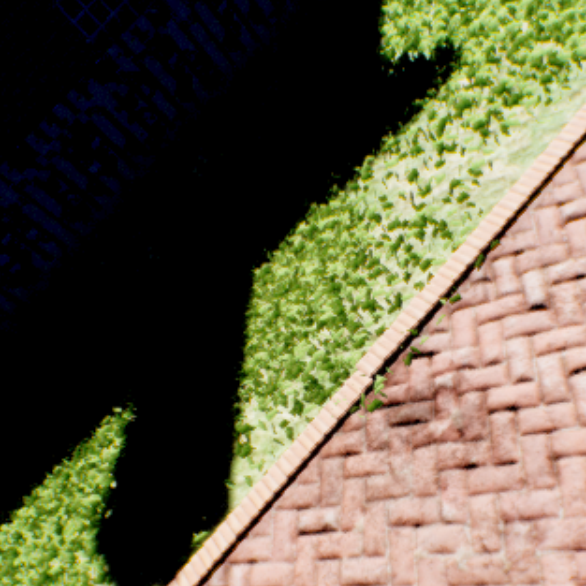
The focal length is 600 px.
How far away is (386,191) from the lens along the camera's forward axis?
16.8ft

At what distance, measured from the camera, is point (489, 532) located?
9.41 feet

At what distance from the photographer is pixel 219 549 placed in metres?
3.80

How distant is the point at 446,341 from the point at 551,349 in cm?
71

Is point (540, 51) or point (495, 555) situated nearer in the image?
point (495, 555)

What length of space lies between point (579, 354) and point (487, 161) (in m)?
2.02

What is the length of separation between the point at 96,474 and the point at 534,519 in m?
3.57

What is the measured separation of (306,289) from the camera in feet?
16.0

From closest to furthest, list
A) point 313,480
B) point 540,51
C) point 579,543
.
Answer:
point 579,543, point 313,480, point 540,51

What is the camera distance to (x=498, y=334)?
361cm

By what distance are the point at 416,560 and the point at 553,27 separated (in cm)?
437

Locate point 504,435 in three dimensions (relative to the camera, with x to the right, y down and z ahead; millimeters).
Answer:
(1194, 800, 3162)

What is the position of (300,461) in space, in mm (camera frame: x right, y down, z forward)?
(58, 1120, 3852)

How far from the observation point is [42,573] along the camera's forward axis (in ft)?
14.9

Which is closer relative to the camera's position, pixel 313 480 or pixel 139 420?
pixel 313 480

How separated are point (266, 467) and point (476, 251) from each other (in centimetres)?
207

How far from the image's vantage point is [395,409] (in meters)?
3.73

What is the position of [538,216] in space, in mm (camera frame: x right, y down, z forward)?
(1677, -509, 4011)

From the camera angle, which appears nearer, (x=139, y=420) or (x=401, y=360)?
(x=401, y=360)

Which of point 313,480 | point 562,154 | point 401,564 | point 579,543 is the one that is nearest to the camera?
point 579,543

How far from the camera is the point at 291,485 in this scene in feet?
12.7

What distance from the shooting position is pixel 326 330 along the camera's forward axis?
14.9ft

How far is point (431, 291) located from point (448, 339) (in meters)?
0.40
